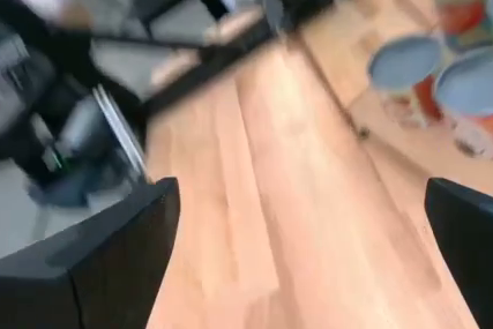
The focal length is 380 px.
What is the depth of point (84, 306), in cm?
6.2
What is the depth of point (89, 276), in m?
0.06
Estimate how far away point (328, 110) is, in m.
0.48
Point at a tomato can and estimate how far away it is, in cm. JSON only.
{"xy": [405, 65], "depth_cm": 32.9}
